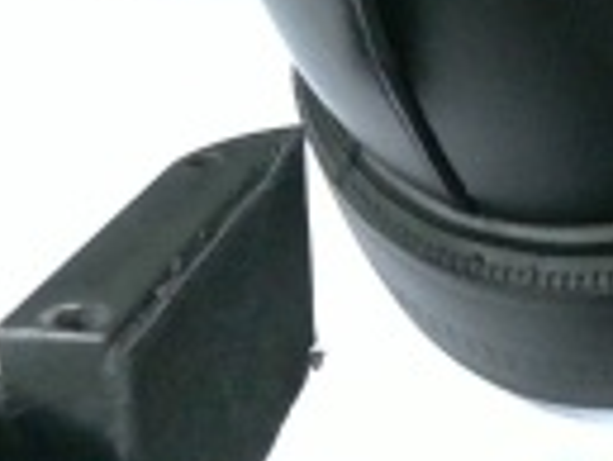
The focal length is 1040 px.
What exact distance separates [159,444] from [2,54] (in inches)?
6.02

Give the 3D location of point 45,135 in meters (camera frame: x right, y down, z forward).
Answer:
(-0.044, -0.017, 0.197)

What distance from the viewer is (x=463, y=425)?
0.142 metres

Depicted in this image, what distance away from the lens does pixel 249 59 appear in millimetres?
189

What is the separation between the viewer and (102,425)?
7.1 cm

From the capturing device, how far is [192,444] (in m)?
0.079

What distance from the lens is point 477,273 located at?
94 mm

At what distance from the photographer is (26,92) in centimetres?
20.4

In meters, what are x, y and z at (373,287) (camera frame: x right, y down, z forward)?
(0.010, 0.008, 0.157)

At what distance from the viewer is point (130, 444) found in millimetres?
71

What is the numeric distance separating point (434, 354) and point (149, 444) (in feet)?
0.265

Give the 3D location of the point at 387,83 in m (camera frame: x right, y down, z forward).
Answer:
(0.006, -0.012, 0.082)

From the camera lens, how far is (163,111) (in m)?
0.190

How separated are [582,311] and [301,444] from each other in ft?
0.217

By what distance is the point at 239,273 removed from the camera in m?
0.083

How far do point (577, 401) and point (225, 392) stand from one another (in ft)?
0.211
